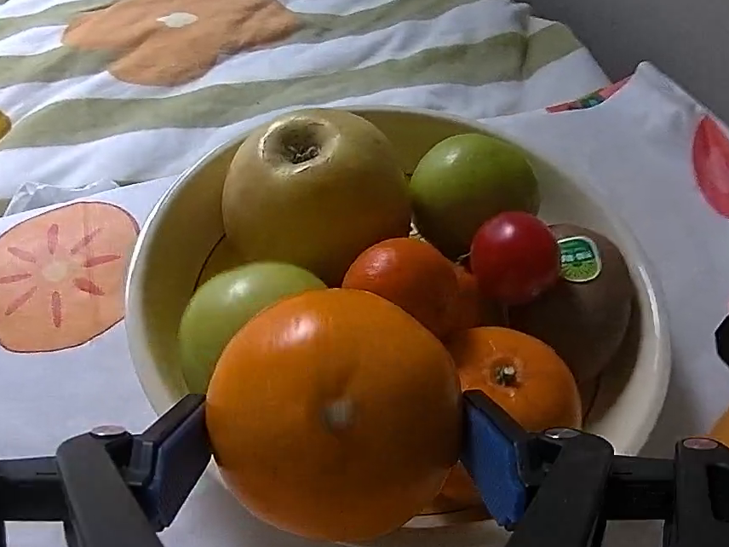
Q1. To slip past the tomato at 514,250 without contact, should the gripper travel along the left or right part of the frame?
A1. Left.

Q2. If someone said the tomato at 514,250 is farther from the camera than the orange at 335,400, would they be right or wrong?
A2. Right.

Q3. In a depth visualization where nearer surfaces are drawn brighter, which would appear darker, the tomato at 514,250 or the orange at 335,400?
A3. The tomato.

Q4. If the orange at 335,400 and the tomato at 514,250 traded places, would the orange at 335,400 then be on the left or right of the tomato at 514,250 in the photo?
A4. Right.

